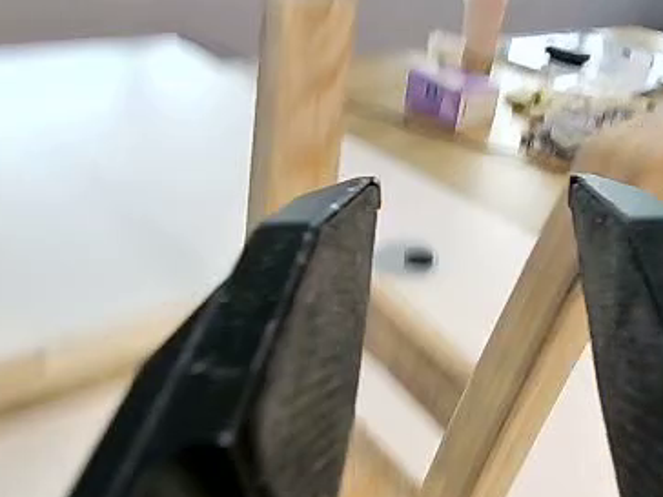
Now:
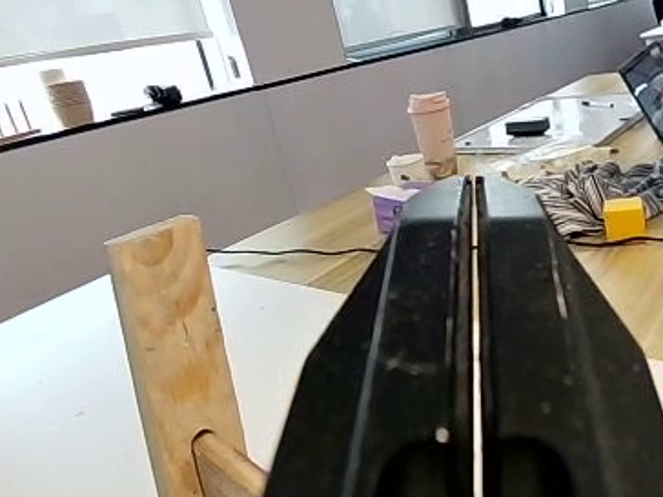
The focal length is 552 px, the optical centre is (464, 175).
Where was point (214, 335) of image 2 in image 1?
[335, 126]
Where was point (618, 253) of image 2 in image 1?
hidden
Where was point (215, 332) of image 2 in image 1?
[338, 124]
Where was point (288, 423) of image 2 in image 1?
on the gripper
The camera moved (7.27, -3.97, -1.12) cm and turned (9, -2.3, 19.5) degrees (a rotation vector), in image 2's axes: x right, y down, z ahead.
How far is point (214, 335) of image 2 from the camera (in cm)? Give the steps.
In image 1: (335, 126)
Lens distortion: small
With the camera's turn undone = (335, 126) rotated by (-9, 2.3, -19.5) degrees = (363, 253)
Shift in x = 363 − 214 = 149 px
Pixels from centre = 363 − 464 = -101 px
Depth = (focal length × move right − pixels from centre × move ahead) / shift = (552 × 7.27 − (-101) × (-1.12)) / 149 = (4013.04 − 113.12) / 149 = 3899.92 / 149 = 26.2 cm
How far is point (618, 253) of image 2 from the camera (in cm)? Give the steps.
In image 1: hidden, so can't triangulate
Depth by eye ≈ 68.0 cm
